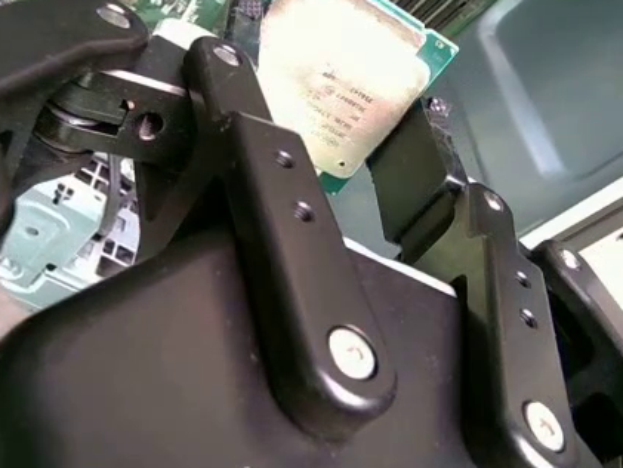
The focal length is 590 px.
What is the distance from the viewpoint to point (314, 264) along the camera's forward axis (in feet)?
0.251

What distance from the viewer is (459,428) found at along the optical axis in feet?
0.260

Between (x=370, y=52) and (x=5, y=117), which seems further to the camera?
(x=370, y=52)

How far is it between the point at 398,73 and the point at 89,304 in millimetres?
107

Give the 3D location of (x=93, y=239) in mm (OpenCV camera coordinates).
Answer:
(-126, 3, 336)

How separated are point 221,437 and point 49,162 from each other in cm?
7.6

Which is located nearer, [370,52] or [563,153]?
[370,52]

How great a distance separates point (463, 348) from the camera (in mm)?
92

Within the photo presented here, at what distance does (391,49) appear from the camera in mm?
146

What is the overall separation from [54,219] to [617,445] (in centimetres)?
25.8

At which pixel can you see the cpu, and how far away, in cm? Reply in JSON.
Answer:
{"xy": [347, 83], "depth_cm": 14.7}

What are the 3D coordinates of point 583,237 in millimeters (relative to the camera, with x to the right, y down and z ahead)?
(90, 1, 196)

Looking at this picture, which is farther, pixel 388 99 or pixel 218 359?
pixel 388 99

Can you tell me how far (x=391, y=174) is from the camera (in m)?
0.152

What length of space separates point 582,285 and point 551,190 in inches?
3.98

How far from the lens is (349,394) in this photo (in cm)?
6.4

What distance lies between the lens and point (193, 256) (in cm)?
7.8

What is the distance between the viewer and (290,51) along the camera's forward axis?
0.472 feet
